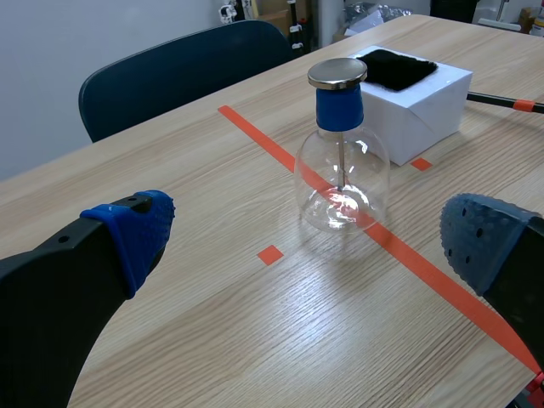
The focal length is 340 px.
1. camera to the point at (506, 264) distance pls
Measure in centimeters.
Looks like 8.3 centimeters.
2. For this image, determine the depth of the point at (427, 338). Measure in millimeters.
The depth is 258 millimeters.
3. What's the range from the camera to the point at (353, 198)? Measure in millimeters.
It's 301 millimeters away.
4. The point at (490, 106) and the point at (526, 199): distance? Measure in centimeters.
Around 18.9 centimeters, point to point.
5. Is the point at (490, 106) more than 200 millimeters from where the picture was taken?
yes
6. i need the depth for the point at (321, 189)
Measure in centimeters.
Estimated at 30.8 centimeters.
